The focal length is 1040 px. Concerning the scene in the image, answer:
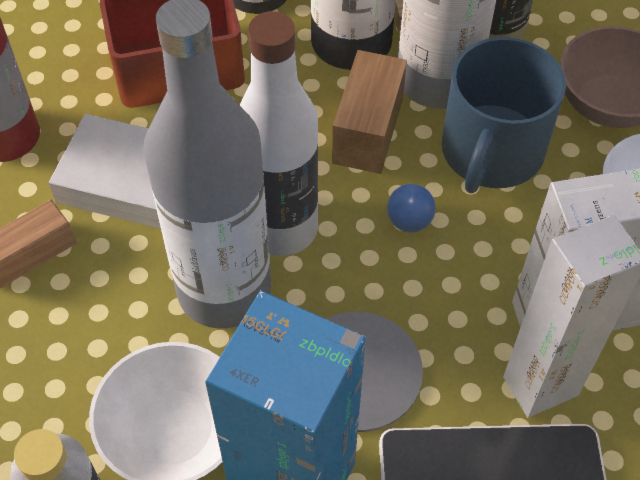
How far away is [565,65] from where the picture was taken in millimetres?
921

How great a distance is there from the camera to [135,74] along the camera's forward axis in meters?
0.898

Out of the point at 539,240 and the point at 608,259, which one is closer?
the point at 608,259

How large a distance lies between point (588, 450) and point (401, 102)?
349mm

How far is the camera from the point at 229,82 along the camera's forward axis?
93.6 centimetres

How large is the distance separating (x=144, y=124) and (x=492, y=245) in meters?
0.322

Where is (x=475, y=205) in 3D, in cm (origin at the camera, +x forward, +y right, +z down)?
(87.7, 13.1, -2.9)

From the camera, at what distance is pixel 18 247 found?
32.08 inches

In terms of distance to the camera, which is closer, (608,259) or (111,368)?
(608,259)

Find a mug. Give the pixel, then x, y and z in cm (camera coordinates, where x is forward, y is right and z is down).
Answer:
(506,94), at (91.4, 16.3, -12.7)

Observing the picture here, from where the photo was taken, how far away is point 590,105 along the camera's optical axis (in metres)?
0.880

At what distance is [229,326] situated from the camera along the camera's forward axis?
2.666ft

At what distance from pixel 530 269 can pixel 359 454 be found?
184mm

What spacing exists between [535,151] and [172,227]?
0.320 m

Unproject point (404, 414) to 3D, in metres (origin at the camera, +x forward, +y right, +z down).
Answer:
(0.776, 0.063, 0.130)

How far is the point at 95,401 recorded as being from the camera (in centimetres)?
74.7

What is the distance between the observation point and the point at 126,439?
0.758m

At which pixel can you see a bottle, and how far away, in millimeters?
(206, 177), 652 millimeters

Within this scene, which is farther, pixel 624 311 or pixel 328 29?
pixel 328 29
